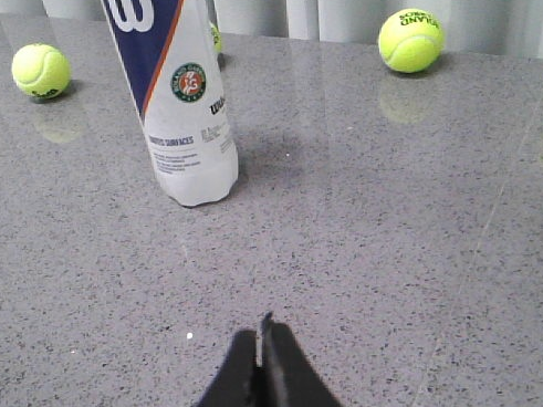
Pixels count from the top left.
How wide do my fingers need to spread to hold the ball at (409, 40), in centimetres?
Around 6.8 cm, I'd say.
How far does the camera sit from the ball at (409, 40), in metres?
About 0.577 m.
